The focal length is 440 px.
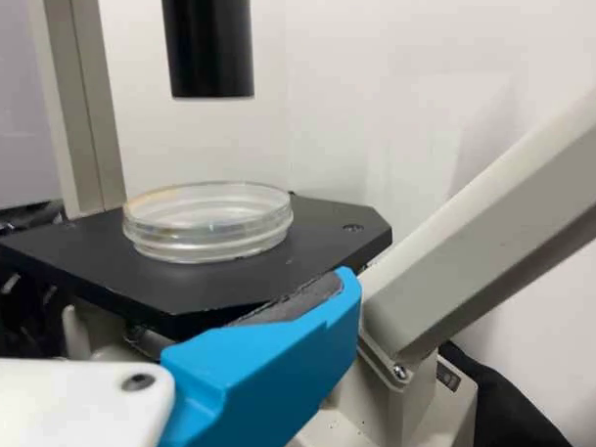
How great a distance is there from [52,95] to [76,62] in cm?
2.8

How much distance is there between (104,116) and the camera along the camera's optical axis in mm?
324

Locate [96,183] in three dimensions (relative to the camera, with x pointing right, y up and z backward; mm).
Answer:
(-149, 30, -328)

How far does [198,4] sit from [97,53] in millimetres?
145

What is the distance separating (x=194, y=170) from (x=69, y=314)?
0.511m

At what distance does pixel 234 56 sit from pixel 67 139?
16.0cm

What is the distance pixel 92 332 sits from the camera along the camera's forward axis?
0.897ft

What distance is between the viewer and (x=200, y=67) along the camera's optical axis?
0.214 meters

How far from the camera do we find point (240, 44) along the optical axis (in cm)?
21.7

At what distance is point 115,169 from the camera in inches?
13.24

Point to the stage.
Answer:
(283, 274)

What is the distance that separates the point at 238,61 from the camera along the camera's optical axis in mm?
218

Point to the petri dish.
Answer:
(208, 224)

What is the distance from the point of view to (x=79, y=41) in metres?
0.302

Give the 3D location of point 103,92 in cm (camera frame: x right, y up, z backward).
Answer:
(-14.0, 9.4, -32.0)

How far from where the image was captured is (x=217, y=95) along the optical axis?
0.720 feet
